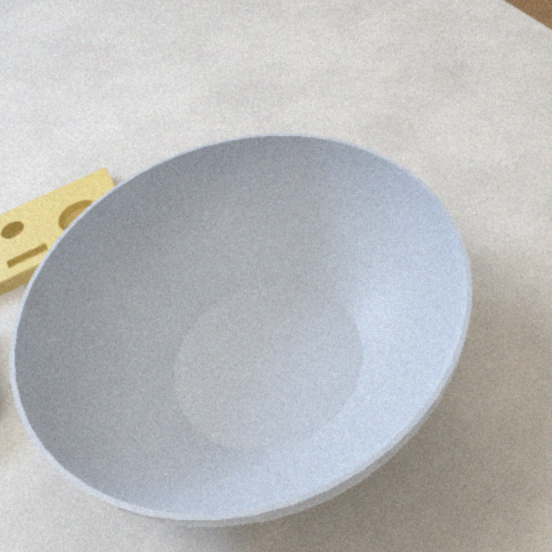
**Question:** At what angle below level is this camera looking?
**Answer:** Around 50°

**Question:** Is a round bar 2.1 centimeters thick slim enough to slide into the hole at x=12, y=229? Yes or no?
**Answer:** No

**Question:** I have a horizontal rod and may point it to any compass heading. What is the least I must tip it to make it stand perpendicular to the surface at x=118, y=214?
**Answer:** Around 16°

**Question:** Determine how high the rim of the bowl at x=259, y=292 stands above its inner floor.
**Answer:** Around 5.5 centimeters

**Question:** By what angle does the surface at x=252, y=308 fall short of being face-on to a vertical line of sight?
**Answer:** Around 0°

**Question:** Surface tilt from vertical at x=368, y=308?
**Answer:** Around 57°

